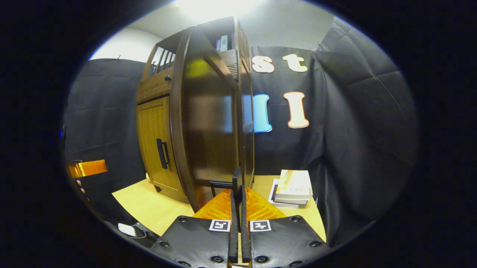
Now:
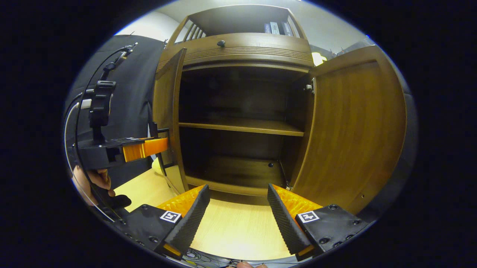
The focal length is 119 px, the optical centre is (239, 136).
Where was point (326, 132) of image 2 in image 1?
[231, 146]
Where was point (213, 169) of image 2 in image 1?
hidden
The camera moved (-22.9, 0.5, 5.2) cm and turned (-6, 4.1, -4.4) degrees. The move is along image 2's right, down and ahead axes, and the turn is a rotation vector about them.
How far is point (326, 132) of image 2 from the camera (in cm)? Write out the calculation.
Same point in image 1: (231, 146)
Lens distortion: too large to triangulate
Depth ≈ 21.3 cm
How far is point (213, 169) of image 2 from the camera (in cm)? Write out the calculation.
Same point in image 1: hidden, so can't triangulate
Depth ≈ 57.9 cm
